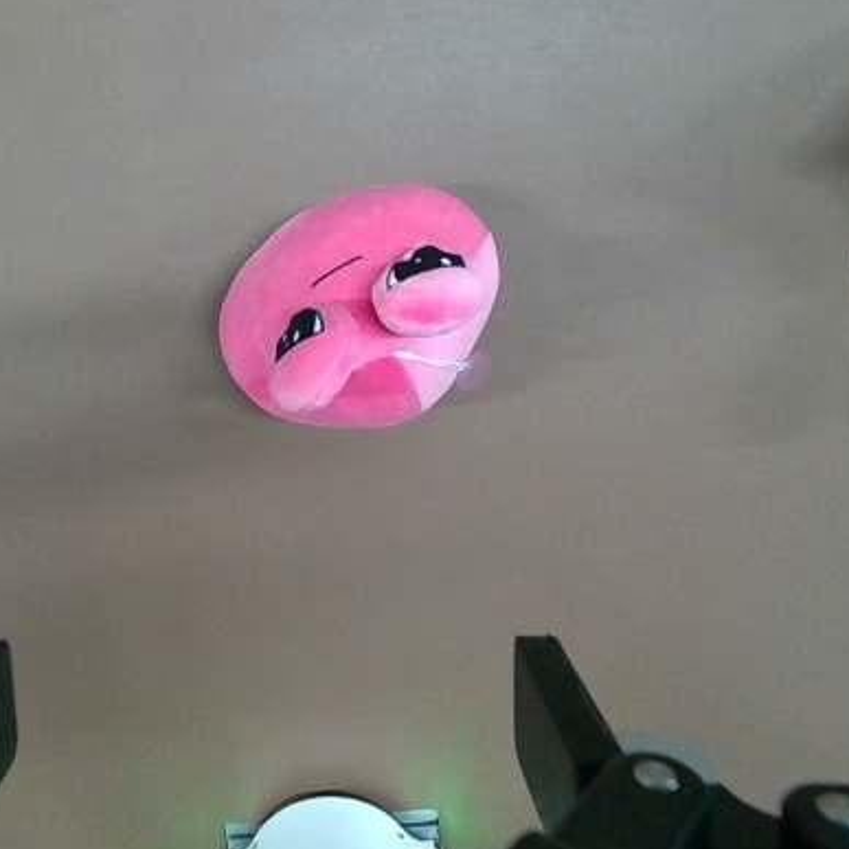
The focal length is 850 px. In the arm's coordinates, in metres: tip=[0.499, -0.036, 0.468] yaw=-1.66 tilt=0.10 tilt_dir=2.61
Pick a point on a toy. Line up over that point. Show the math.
Toy: at (352, 317)
Going straight down, the gripper lands at: (318, 344)
Gap right in the picture ≈ 0.017 m
Gap up in the picture ≈ 0.010 m
Picture right, in the arm's axes = (cos(yaw), sin(yaw)) = (cos(-1.66), sin(-1.66)) = (-0.089, -0.996)
Picture up, in the arm's axes = (-sin(yaw), cos(yaw)) = (0.996, -0.089)
Move = gap right * picture right + gap up * picture up = 0.017 * (-0.089, -0.996) + 0.010 * (0.996, -0.089) = (0.008, -0.018) m
Goal = tip + move = (0.499, -0.036) + (0.008, -0.018) = (0.507, -0.054) m
Distance to move = sqrt(0.008^2 + (-0.018)^2) = 0.01970 m
Lined up before the move (within 0.02 m)? 0.01970 < 0.02, so yes
